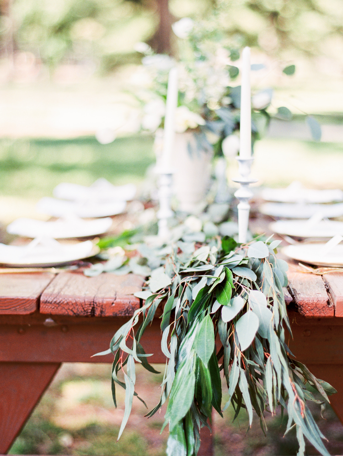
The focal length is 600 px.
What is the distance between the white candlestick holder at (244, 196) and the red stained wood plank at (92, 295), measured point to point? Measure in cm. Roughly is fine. 36 centimeters
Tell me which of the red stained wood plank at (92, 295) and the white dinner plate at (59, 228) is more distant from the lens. the white dinner plate
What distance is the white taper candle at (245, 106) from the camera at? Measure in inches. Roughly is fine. 47 inches
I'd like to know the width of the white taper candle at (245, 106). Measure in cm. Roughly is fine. 2 centimeters
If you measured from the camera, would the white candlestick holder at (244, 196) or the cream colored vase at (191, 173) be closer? the white candlestick holder
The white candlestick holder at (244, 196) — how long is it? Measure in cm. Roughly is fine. 17 centimeters
